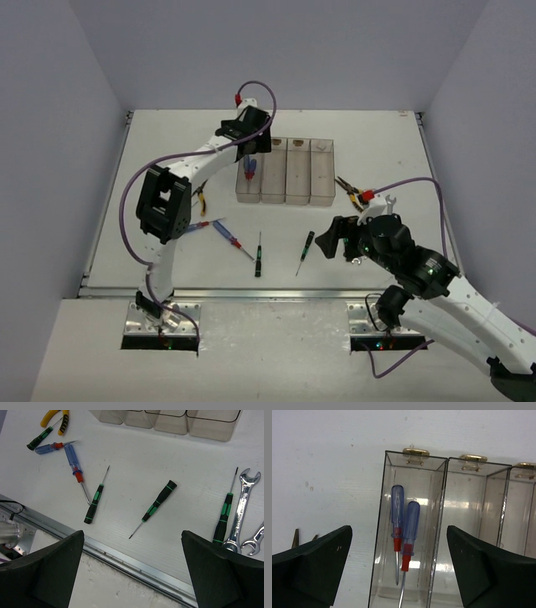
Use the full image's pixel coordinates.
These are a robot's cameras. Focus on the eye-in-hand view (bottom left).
The gripper tips — how far from the metal rail at (136, 560)?
20.2cm
